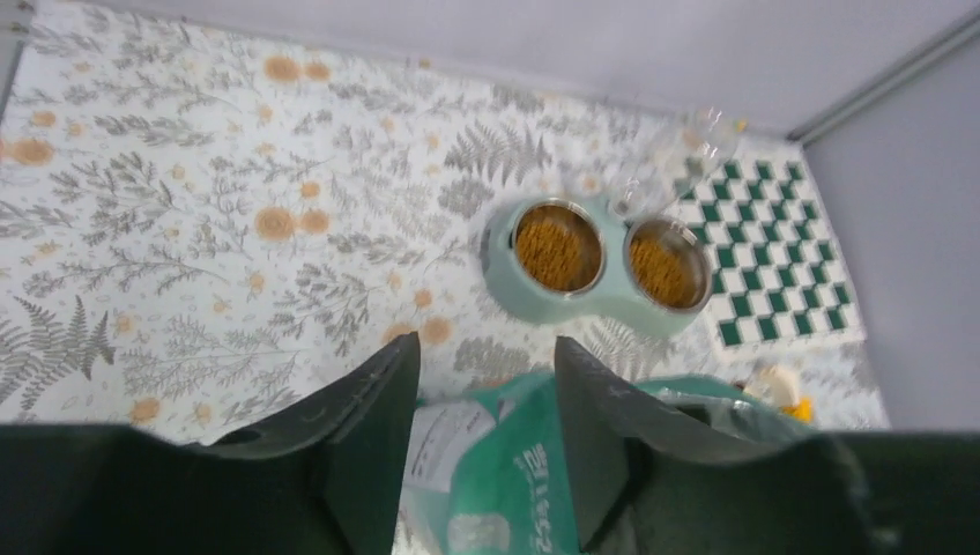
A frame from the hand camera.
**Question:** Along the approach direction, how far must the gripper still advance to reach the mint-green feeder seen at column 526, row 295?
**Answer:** 26.4 cm

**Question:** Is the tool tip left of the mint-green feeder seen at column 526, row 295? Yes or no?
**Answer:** yes

